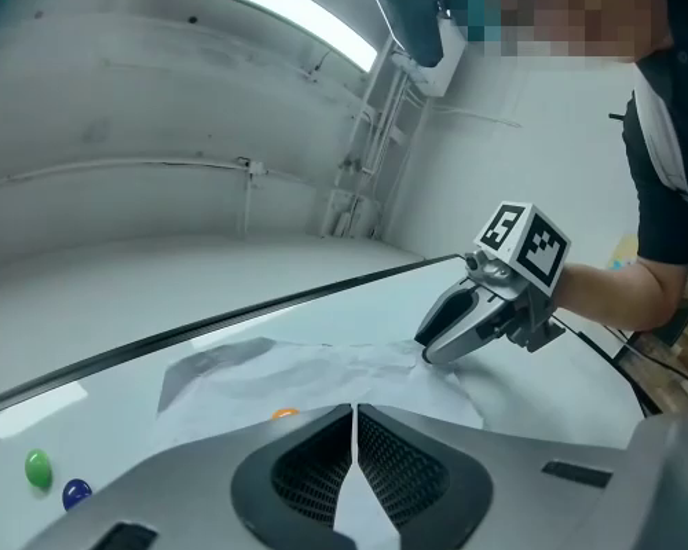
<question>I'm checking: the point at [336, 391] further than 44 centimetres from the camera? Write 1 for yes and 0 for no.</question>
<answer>0</answer>
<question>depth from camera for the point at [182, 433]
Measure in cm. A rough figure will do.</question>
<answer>11 centimetres.</answer>
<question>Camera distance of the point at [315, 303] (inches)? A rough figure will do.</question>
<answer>12 inches, roughly.</answer>
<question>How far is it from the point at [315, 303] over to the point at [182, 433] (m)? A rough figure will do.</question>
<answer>Just about 0.22 metres.</answer>
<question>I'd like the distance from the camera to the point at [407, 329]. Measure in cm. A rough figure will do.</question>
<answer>The depth is 29 centimetres.</answer>
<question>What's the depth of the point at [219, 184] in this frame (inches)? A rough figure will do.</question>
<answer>Maybe 50 inches.</answer>
